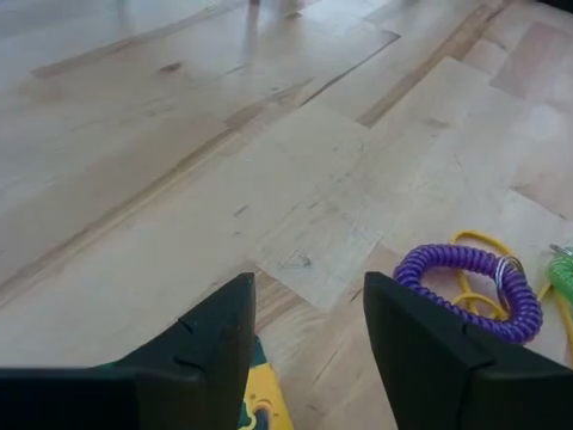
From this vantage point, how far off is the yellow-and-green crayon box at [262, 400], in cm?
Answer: Approximately 11.3cm.
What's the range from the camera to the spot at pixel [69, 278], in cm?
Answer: Approximately 13.9cm.
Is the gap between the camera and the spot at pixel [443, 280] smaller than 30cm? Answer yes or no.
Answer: Yes.
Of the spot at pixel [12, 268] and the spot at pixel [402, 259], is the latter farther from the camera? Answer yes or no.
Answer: Yes.
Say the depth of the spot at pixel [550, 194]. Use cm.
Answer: Approximately 22.7cm.
